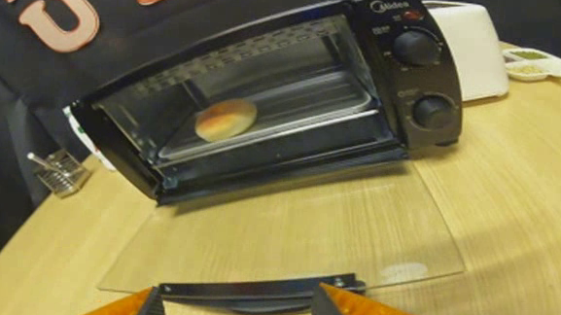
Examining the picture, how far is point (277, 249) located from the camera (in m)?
0.267

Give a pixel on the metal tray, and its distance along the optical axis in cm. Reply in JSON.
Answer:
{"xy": [284, 112], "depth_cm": 33.3}

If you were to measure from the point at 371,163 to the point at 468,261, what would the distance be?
13.1cm

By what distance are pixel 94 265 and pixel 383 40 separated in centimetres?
43.3

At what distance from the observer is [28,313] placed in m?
0.288

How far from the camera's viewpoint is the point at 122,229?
0.404m

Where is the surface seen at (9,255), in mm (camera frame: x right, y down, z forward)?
(-612, 246, 496)

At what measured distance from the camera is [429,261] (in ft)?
0.655

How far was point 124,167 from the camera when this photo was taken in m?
0.345

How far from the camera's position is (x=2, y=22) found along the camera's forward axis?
76.8 cm

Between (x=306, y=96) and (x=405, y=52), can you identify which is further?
(x=306, y=96)

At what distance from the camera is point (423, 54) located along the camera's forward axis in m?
0.209

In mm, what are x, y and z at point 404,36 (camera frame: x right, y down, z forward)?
(94, -103, 207)

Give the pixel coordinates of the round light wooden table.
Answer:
(556, 208)

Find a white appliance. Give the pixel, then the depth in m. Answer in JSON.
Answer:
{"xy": [471, 49], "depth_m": 0.310}

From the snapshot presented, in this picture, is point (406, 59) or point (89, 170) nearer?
point (406, 59)

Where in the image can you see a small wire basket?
(58, 172)

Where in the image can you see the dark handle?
(260,290)

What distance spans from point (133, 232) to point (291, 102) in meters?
0.281

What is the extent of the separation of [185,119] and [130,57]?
0.653 meters

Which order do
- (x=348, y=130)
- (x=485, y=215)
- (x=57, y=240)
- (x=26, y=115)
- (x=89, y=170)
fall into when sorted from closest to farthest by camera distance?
(x=485, y=215) → (x=348, y=130) → (x=57, y=240) → (x=89, y=170) → (x=26, y=115)

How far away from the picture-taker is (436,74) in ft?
0.734

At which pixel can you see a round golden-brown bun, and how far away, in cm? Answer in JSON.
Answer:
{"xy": [226, 119], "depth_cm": 33.7}
